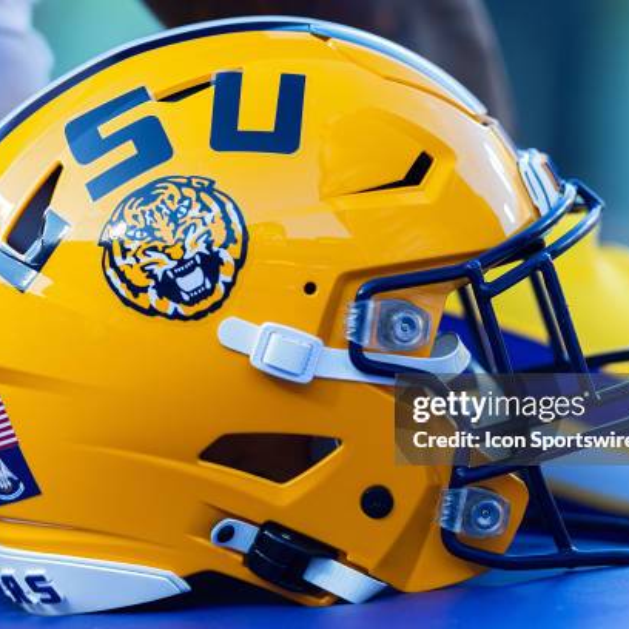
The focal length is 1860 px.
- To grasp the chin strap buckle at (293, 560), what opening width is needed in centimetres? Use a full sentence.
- To grasp the chin strap buckle at (293, 560), the gripper must open about 2.3 centimeters.
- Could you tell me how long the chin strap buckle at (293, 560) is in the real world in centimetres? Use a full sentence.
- Measured end to end, the chin strap buckle at (293, 560) is approximately 7.4 centimeters.
